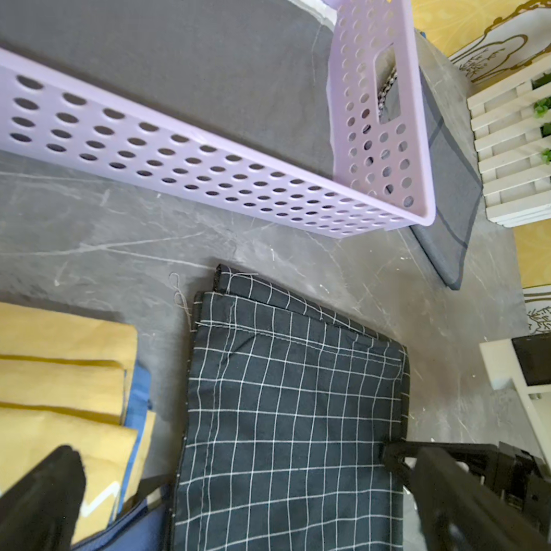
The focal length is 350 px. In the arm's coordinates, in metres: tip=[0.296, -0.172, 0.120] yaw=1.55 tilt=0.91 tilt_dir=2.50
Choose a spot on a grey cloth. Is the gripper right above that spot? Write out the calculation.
Grey cloth: at (179, 36)
Spot straight below the gripper: (126, 418)
Error right in the image ≈ 0.016 m
Error up in the image ≈ 0.214 m
Image right, in the arm's axes = (cos(yaw), sin(yaw)) = (cos(1.55), sin(1.55)) = (0.021, 1.000)
Image up, in the arm's axes = (-sin(yaw), cos(yaw)) = (-1.000, 0.021)
Move = error right × image right + error up × image up = 0.016 × (0.021, 1.000) + 0.214 × (-1.000, 0.021) = (-0.214, 0.020) m
Goal = tip + move = (0.296, -0.172) + (-0.214, 0.020) = (0.082, -0.152) m
Length of the move = √((-0.214)² + 0.020²) = 0.215 m
Lined up (within 0.02 m)? 0.215 ≥ 0.02, so no
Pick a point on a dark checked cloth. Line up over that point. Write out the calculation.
Dark checked cloth: at (286, 498)
Spot straight below the gripper: (126, 418)
Error right in the image ≈ 0.116 m
Error up in the image ≈ -0.060 m
Image right, in the arm's axes = (cos(yaw), sin(yaw)) = (cos(1.55), sin(1.55)) = (0.021, 1.000)
Image up, in the arm's axes = (-sin(yaw), cos(yaw)) = (-1.000, 0.021)
Move = error right × image right + error up × image up = 0.116 × (0.021, 1.000) + (-0.060) × (-1.000, 0.021) = (0.062, 0.115) m
Goal = tip + move = (0.296, -0.172) + (0.062, 0.115) = (0.358, -0.057) m
Length of the move = √(0.062² + 0.115²) = 0.131 m
Lined up before moving (within 0.02 m)? 0.131 ≥ 0.02, so no
